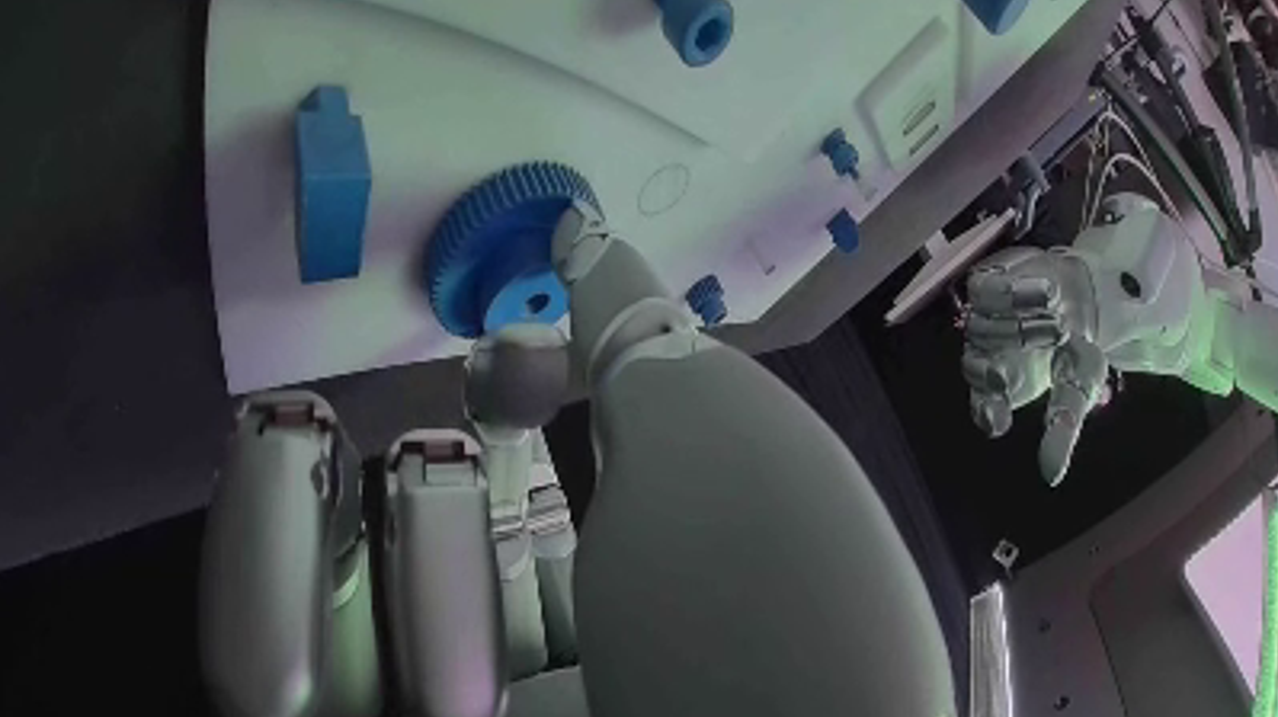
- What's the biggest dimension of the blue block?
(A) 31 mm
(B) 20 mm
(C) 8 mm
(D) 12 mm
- A
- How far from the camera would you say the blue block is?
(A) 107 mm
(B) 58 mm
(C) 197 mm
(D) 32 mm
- B
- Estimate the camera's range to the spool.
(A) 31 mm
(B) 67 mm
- B
